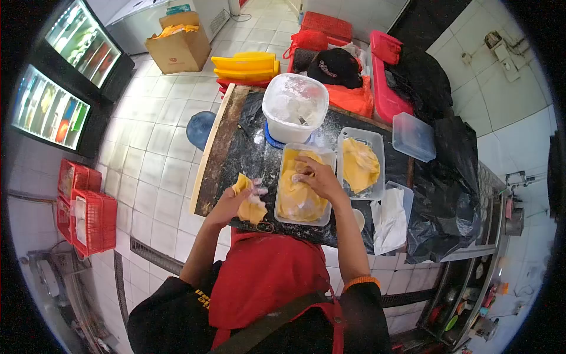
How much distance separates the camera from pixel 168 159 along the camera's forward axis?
1.382 meters

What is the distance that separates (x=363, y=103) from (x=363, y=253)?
2.071ft

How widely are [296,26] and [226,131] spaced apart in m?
2.175

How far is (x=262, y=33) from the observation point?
1632 mm

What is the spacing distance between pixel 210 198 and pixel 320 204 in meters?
0.357

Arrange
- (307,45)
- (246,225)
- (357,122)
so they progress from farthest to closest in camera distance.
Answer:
(307,45) → (357,122) → (246,225)

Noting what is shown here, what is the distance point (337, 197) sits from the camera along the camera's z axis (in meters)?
0.417

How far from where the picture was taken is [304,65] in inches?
32.04

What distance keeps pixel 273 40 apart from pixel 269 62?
55.65 inches

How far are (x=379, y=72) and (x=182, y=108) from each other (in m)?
1.625

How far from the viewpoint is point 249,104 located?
62.3cm

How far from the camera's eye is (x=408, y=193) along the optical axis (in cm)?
60.8

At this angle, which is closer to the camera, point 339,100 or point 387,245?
point 387,245

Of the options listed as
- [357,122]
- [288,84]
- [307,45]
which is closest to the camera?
[288,84]

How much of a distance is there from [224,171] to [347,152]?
0.420 meters

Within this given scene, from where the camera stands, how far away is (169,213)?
137.7 cm

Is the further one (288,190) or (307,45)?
(307,45)

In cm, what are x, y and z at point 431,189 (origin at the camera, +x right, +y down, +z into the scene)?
(62.2, 5.5, 58.4)

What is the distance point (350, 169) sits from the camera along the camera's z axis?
0.590 metres

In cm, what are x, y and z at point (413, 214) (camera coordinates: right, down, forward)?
(52.9, 15.5, 59.7)

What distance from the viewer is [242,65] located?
2.286 ft

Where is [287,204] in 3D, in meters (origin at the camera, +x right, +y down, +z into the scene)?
(0.007, 0.083, 0.534)

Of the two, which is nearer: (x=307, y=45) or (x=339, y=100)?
(x=339, y=100)
